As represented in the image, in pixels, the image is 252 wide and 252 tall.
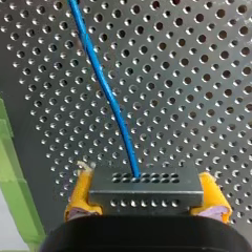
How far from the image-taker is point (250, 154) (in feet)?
1.15

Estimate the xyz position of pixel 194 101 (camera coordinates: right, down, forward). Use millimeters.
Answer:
(75, -27, 343)

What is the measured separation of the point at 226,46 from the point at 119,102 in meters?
0.13

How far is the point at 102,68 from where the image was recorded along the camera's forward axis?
13.88 inches

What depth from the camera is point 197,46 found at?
0.32 metres

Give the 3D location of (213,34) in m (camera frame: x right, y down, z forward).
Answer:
(0.087, -0.090, 0.313)

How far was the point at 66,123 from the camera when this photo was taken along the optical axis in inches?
15.43

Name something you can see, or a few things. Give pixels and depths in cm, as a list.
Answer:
- grey connector (145, 185): 11.2 cm

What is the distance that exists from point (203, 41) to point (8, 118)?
0.829ft

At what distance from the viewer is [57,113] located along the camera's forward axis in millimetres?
388

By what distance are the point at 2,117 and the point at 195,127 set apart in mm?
240

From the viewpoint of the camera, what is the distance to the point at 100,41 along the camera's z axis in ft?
1.12

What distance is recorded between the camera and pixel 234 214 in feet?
1.27

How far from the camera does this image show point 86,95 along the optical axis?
0.38 meters

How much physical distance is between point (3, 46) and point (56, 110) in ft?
0.30

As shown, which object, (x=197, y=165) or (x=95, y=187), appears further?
(x=197, y=165)

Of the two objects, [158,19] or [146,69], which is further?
[146,69]

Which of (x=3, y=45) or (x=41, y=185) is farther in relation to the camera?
(x=41, y=185)
